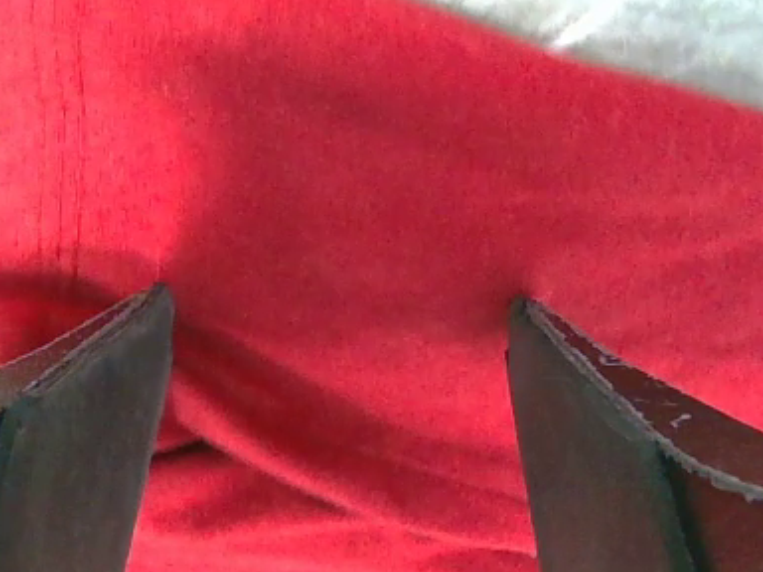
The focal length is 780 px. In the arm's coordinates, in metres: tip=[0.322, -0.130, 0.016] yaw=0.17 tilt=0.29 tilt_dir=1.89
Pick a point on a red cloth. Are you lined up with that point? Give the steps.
Red cloth: pixel (346, 169)
Spot straight below the gripper: (339, 303)
Error right in the image ≈ 0.001 m
Error up in the image ≈ 0.031 m
Image right, in the arm's axes = (cos(yaw), sin(yaw)) = (cos(0.17), sin(0.17)) = (0.986, 0.169)
Image up, in the arm's axes = (-sin(yaw), cos(yaw)) = (-0.169, 0.986)
Move = error right · image right + error up · image up = 0.001 · (0.986, 0.169) + 0.031 · (-0.169, 0.986) = (-0.004, 0.031) m
Target = tip + move = (0.322, -0.130) + (-0.004, 0.031) = (0.318, -0.099) m
Distance to move = √((-0.004)² + 0.031²) = 0.031 m
Lined up (within 0.02 m)? 0.031 ≥ 0.02, so no
